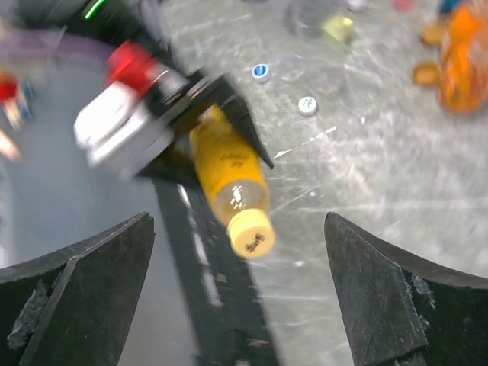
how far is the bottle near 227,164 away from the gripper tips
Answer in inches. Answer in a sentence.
The gap is 4.1 in.
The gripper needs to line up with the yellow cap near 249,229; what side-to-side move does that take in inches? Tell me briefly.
Should be 0.2 in to the right.
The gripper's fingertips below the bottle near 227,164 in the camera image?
Yes.
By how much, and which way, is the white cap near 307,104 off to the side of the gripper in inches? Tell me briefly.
3.9 in to the right, roughly.
